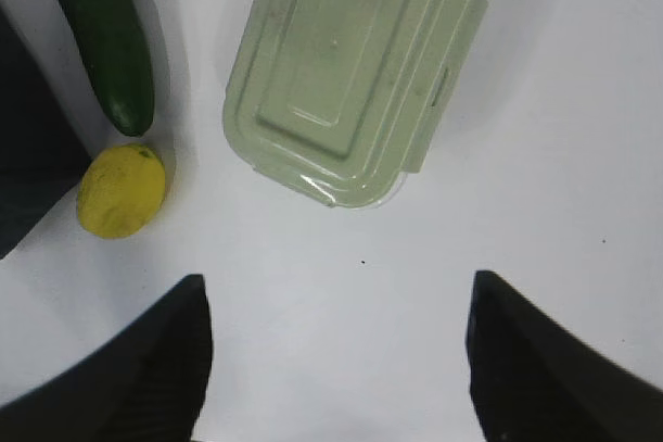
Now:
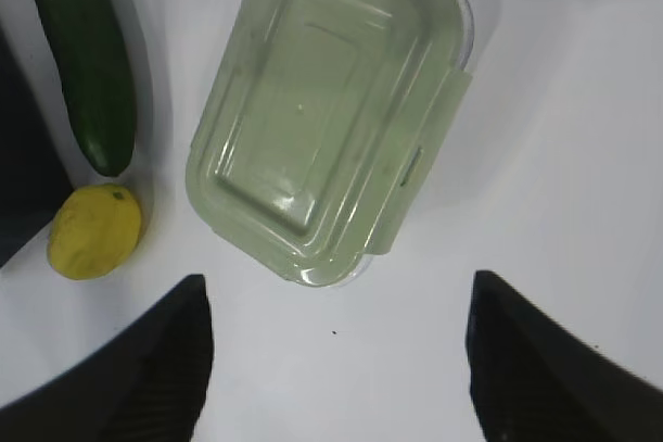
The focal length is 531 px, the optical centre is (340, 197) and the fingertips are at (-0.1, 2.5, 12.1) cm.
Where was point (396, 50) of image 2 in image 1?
out of view
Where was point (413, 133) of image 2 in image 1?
[442, 55]
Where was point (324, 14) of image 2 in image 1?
out of view
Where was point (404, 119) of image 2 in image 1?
[434, 42]
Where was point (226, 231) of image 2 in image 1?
[265, 167]
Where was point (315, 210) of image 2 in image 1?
[354, 135]
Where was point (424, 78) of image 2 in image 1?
[450, 3]
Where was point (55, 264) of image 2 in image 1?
[87, 224]
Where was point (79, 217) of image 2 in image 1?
[109, 175]
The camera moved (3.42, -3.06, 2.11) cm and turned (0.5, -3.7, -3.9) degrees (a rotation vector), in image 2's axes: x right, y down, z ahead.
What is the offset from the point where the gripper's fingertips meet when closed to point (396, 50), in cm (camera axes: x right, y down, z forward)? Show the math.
In image 1: out of view, so can't triangulate
Depth ≈ 20.3 cm
Right of the camera = (x - centre x) * depth / focal length = (396 - 340) * 20.3 / 531 = 2.1 cm
Down from the camera = (y - centre y) * depth / focal length = (50 - 197) * 20.3 / 531 = -5.6 cm
Offset = (right, down, depth) - fingertips = (2.1, -5.6, 20.3) - (-0.1, 2.5, 12.1) = (2.2, -8.1, 8.2) cm
Between the fingers? no
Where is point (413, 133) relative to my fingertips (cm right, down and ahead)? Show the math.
In image 1: (442, 55)
Lens distortion: small
With the camera's turn undone = (442, 55) rotated by (-0.5, 3.7, 3.9) degrees = (487, 66)
Parallax in x = 487 - 413 = 74 px
Pixels from centre = 487 - 340 = 147 px
Depth = (focal length * move right - pixels from centre * move ahead) / parallax = (531 * 3.42 - 147 * 2.11) / 74 = (1816.02 - 310.17) / 74 = 1505.85 / 74 = 20.3 cm
Right of the camera = (x - centre x) * depth / focal length = (413 - 340) * 20.3 / 531 = 2.8 cm
Down from the camera = (y - centre y) * depth / focal length = (133 - 197) * 20.3 / 531 = -2.4 cm
Offset = (right, down, depth) - fingertips = (2.8, -2.4, 20.3) - (-0.1, 2.5, 12.1) = (2.9, -4.9, 8.2) cm
Between the fingers? no
